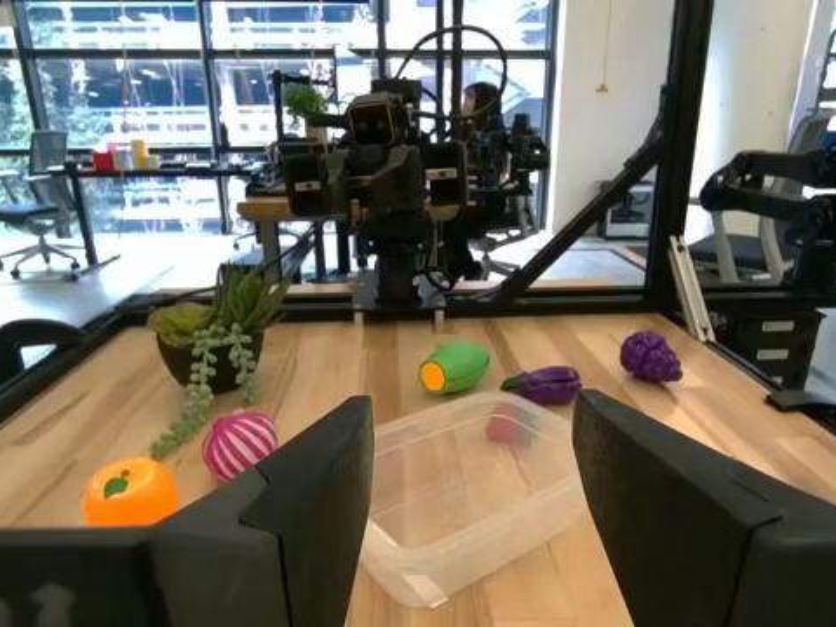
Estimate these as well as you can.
Input: If a right-to-left scan line sweeps across the photo, does it pass the gripper after or before the striped ball?
Output: before
Input: If something struck the striped ball on its left as seen in the photo, would the striped ball move toward the middle or the edge of the frame?
Output: the middle
Input: From the camera's view, to which side is the gripper displaced from the toy orange at (131, 497), left or right?
Output: right
